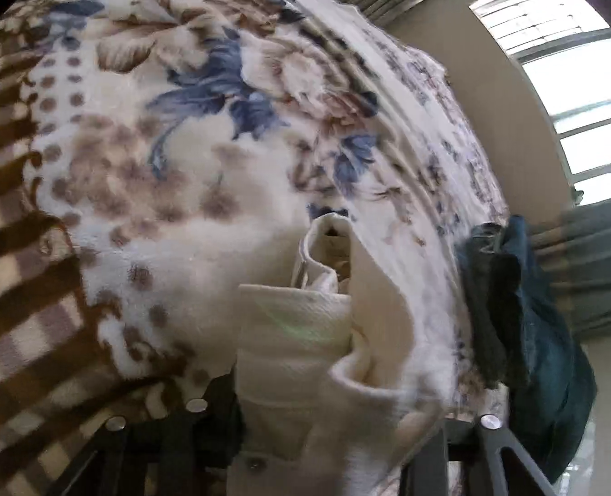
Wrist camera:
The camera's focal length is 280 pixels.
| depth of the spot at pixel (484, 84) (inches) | 51.2 |
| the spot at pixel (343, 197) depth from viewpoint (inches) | 10.8 |
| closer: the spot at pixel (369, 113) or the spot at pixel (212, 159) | spot at pixel (212, 159) |
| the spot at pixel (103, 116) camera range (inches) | 5.2 |
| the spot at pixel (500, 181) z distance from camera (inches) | 57.6 |
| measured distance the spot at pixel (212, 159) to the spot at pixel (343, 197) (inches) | 5.4 |
